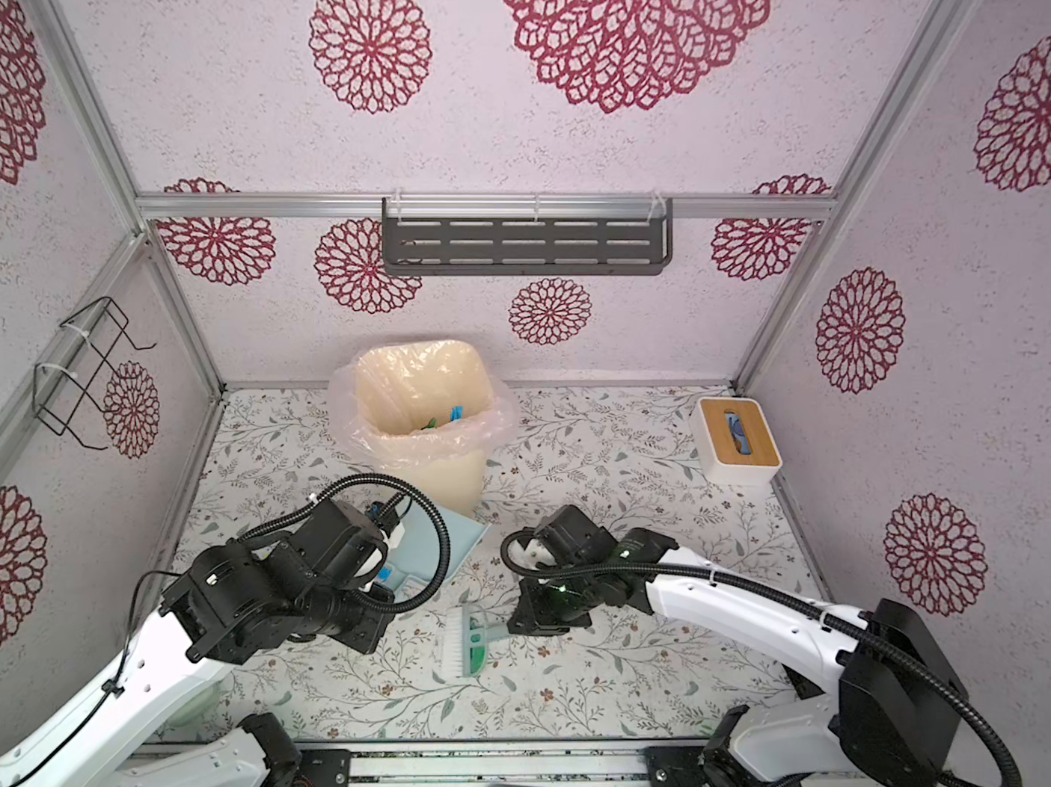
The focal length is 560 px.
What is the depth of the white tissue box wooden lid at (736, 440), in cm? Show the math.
Opposite edges: (697, 440), (776, 440)
Physical span ≈ 15.2 cm
Span in the image = 776 - 697 = 79 px
Depth = focal length · physical span / span in the image = 560 · 15.2 / 79 = 107.7 cm
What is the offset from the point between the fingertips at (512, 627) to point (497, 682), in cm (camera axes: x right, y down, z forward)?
-1.8, 9.8, 4.2
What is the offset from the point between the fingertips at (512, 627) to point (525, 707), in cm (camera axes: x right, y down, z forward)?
2.1, 12.6, 2.3
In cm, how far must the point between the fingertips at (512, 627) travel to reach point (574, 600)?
14.9
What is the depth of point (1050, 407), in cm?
63.6
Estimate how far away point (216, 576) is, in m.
0.429
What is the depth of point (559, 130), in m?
0.867
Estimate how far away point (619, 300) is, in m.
1.128
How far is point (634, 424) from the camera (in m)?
1.177
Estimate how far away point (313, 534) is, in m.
0.480
